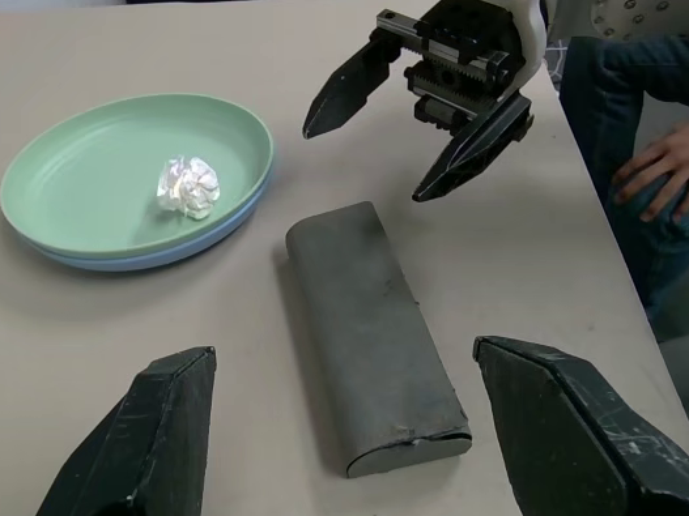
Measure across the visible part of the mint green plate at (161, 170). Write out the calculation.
Actual size ≈ 18.8 cm
Opposite edges: (1, 206), (270, 146)
Size in the image = √((270 - 1)² + (206 - 146)²) = 276 px
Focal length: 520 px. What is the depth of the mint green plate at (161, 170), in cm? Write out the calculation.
Distance = focal length × actual size / size in the image = 520 × 18.8 / 276 = 35.4 cm
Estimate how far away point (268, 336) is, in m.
0.29
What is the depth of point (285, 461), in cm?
24.4
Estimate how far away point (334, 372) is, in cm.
25.0
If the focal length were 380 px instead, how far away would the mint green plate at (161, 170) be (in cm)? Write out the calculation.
Distance = focal length × actual size / size in the image = 380 × 18.8 / 276 = 25.9 cm
